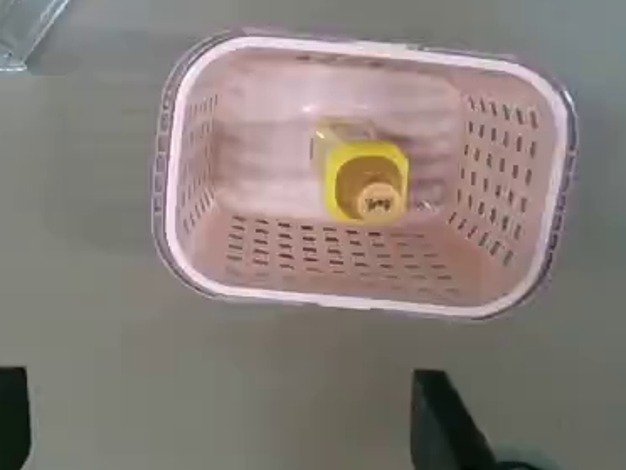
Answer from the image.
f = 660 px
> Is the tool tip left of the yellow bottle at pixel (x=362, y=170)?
yes
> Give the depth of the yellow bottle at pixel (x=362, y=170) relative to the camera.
45.3 centimetres
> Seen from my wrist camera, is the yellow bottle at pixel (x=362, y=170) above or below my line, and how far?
1.1 centimetres up
